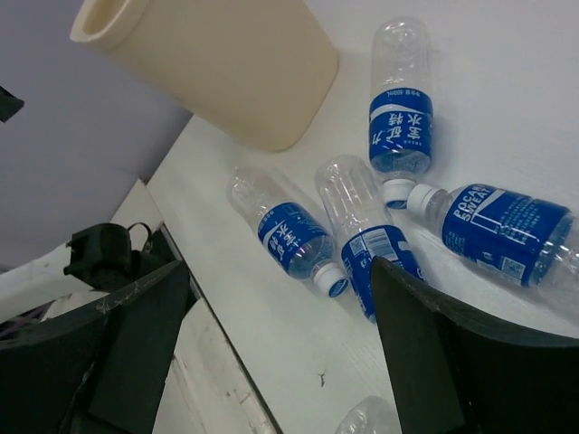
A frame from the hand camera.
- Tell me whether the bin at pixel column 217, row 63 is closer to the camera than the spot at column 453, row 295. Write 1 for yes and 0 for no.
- 0
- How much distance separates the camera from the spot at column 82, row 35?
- 37.4 cm.
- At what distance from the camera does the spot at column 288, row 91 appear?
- 45.7 cm.
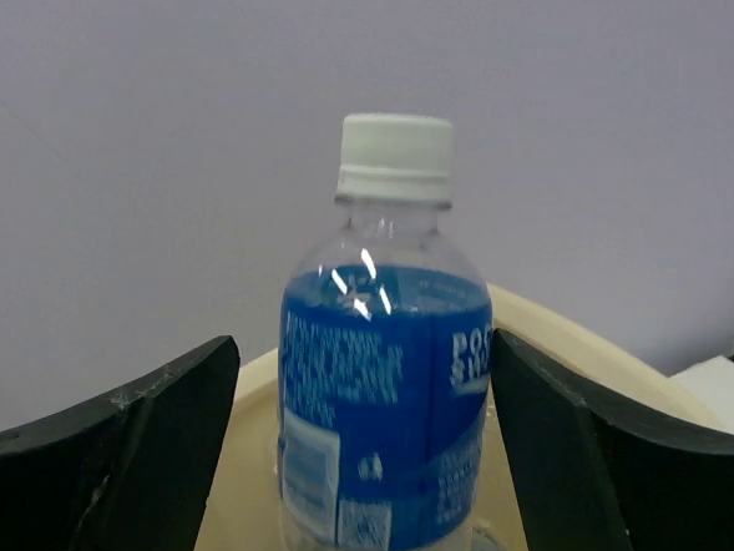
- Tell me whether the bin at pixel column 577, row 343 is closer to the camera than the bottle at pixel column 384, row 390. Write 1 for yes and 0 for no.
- 0
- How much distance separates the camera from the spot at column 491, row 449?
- 25.9 cm.
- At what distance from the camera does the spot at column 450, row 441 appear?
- 12.1 cm.
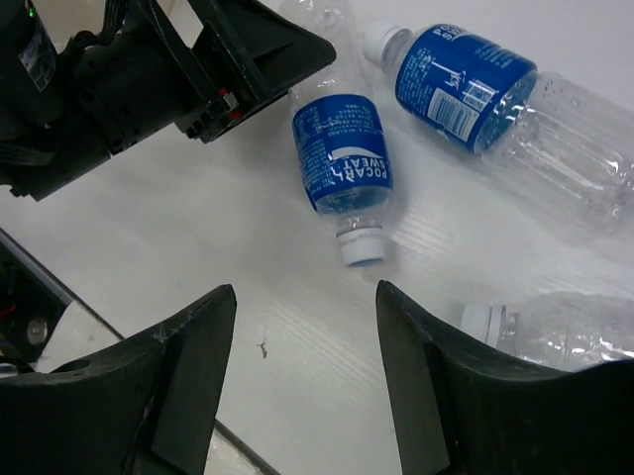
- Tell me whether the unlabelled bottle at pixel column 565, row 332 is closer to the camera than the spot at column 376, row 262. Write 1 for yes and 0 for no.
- 1
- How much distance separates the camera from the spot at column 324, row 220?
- 31.5 cm.
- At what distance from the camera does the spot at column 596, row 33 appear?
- 26.5 cm.
